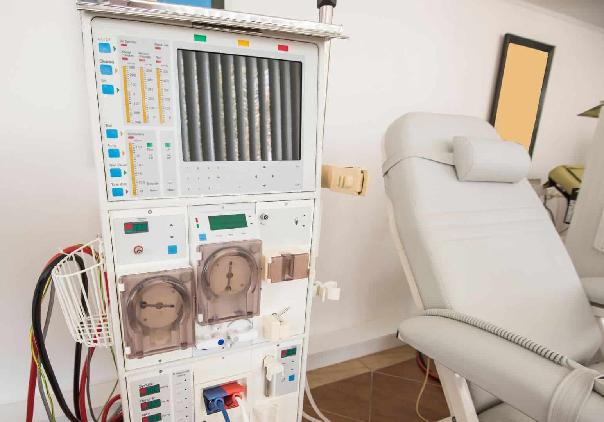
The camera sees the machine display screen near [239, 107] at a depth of 29 inches.
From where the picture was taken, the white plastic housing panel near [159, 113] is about 27 inches away.
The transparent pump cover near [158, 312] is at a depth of 28 inches.
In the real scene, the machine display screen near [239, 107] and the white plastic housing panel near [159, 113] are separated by 5 inches, point to point.
